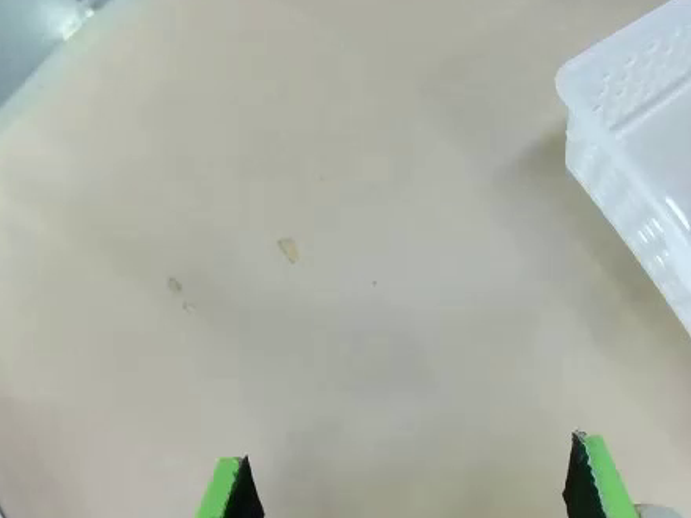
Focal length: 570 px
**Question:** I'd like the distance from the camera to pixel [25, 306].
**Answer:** roughly 0.290 metres

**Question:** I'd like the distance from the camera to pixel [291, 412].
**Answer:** roughly 0.247 metres

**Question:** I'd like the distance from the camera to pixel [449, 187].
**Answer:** roughly 0.250 metres

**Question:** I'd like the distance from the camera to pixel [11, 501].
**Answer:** roughly 0.272 metres

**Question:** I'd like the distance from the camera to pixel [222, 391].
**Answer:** roughly 0.256 metres

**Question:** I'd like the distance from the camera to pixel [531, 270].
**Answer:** roughly 0.236 metres

